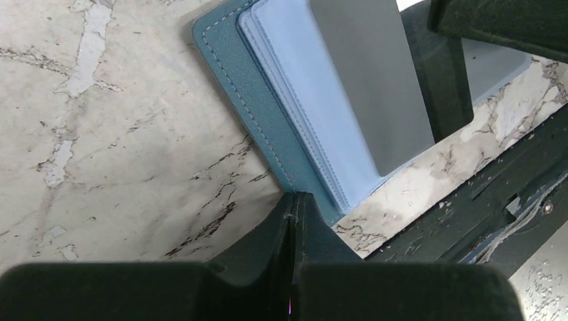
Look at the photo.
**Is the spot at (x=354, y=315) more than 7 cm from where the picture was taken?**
No

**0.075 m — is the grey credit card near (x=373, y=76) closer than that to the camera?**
No

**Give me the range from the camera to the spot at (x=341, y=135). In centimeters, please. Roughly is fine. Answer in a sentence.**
The estimated depth of the spot at (x=341, y=135) from the camera is 14 cm.

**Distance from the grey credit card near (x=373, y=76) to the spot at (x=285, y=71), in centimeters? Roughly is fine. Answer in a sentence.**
The direct distance between the spot at (x=285, y=71) and the grey credit card near (x=373, y=76) works out to 4 cm.

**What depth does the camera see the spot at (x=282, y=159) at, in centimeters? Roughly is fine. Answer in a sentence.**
The spot at (x=282, y=159) appears at a camera distance of 14 cm.

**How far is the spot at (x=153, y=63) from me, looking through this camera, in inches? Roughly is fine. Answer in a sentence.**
Measured from the camera, the spot at (x=153, y=63) is 4 in away.

